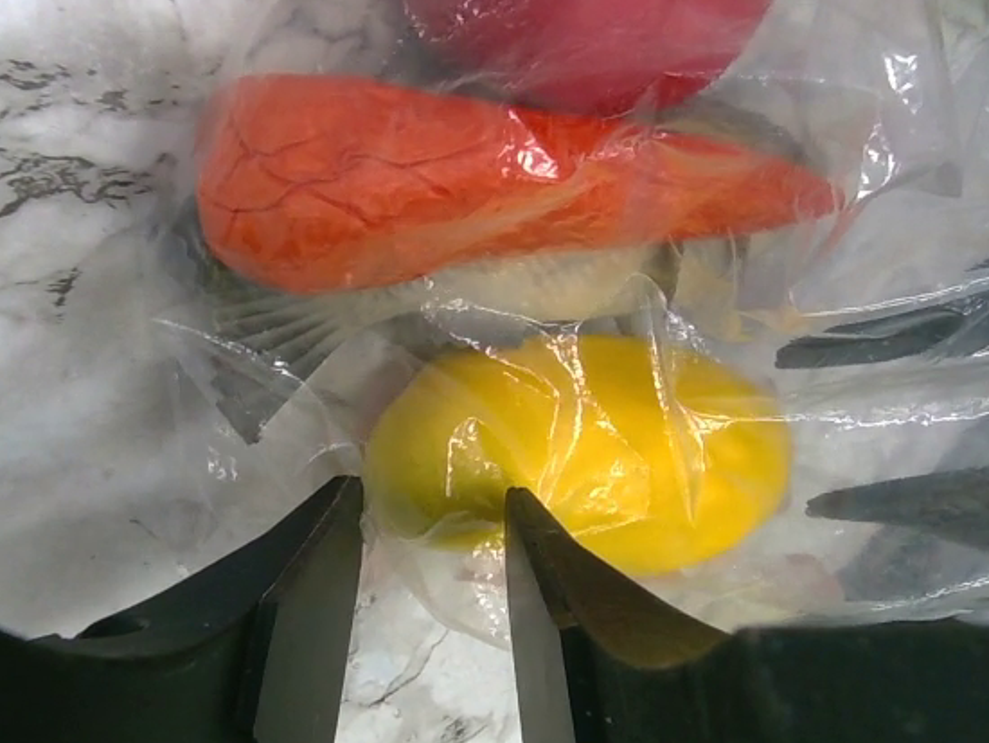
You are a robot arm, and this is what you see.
In the photo, does the orange carrot at (342, 182) sit to the right or to the left of the fingertips?
left
The yellow lemon at (659, 456) is the target. Which way does the orange carrot at (342, 182) have to move in the image to reach it, right or left?
right
To reach the orange carrot at (342, 182), does the red tomato at (606, 45) need to go left or right, judging by the image?
left
Does a forward move of 100 millimetres leave the gripper's fingertips short of the red tomato at (606, 45)?
no
Please state whether the red tomato at (606, 45) is down or up from the yellow lemon at (659, 456) in the image frame.
up
